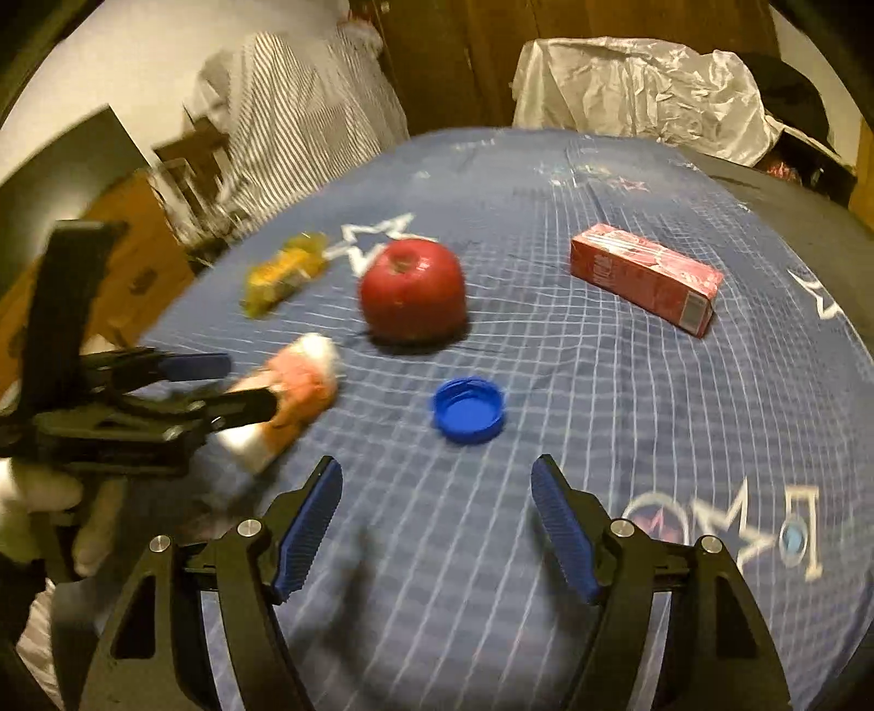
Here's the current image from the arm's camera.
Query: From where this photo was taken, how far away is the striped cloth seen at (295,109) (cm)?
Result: Around 92.4 centimeters
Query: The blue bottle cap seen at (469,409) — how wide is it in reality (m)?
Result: Around 0.037 meters
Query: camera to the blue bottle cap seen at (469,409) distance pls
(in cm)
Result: Around 17.5 centimeters
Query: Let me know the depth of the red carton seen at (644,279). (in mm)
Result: Around 206 millimeters
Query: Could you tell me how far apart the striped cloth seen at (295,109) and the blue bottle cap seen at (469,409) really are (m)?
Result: Around 1.421 meters
